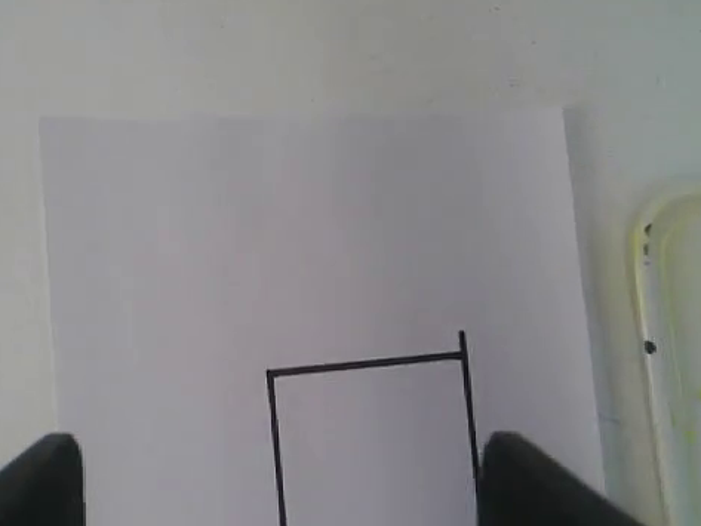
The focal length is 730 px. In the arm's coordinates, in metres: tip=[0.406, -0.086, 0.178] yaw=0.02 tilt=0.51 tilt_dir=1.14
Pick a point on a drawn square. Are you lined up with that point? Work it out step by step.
Drawn square: at (372, 436)
Spot straight below the gripper: (175, 415)
Gap right in the image ≈ 0.079 m
Gap up in the image ≈ -0.010 m
Image right, in the arm's axes = (cos(yaw), sin(yaw)) = (cos(0.02), sin(0.02)) = (1.000, 0.020)
Image up, in the arm's axes = (-sin(yaw), cos(yaw)) = (-0.020, 1.000)
Move = gap right * image right + gap up * image up = 0.079 * (1.000, 0.020) + (-0.010) * (-0.020, 1.000) = (0.079, -0.008) m
Target = tip + move = (0.406, -0.086) + (0.079, -0.008) = (0.485, -0.094) m
Length of the move = sqrt(0.079^2 + (-0.008)^2) = 0.079 m
Lined up (within 0.02 m)? 0.079 >= 0.02, so no
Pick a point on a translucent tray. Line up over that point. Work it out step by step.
Translucent tray: at (692, 234)
Spot straight below the gripper: (175, 415)
Gap right in the image ≈ 0.231 m
Gap up in the image ≈ 0.077 m
Image right, in the arm's axes = (cos(yaw), sin(yaw)) = (cos(0.02), sin(0.02)) = (1.000, 0.020)
Image up, in the arm's axes = (-sin(yaw), cos(yaw)) = (-0.020, 1.000)
Move = gap right * image right + gap up * image up = 0.231 * (1.000, 0.020) + 0.077 * (-0.020, 1.000) = (0.229, 0.082) m
Target = tip + move = (0.406, -0.086) + (0.229, 0.082) = (0.635, -0.004) m
Length of the move = sqrt(0.229^2 + 0.082^2) = 0.243 m
Lined up before the move (within 0.02 m)? 0.243 >= 0.02, so no
